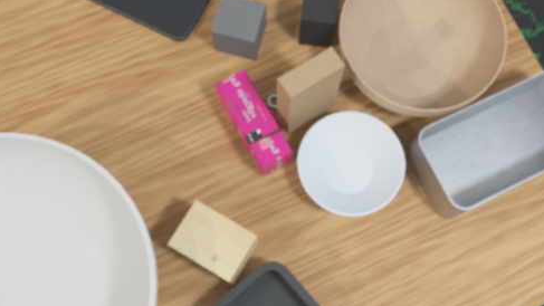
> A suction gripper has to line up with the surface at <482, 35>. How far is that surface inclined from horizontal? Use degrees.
58
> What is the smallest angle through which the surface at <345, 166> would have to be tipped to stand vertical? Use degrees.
90
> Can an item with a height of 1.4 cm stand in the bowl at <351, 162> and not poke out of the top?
Yes
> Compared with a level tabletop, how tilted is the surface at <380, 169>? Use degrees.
47
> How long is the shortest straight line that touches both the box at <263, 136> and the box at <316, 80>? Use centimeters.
0.9
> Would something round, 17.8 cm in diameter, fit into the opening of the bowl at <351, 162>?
No
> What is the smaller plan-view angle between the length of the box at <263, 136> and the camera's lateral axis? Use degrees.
61
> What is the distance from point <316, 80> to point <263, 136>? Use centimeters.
8.3
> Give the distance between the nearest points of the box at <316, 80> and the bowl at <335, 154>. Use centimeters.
1.2
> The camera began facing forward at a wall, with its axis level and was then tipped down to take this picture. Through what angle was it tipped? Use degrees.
75
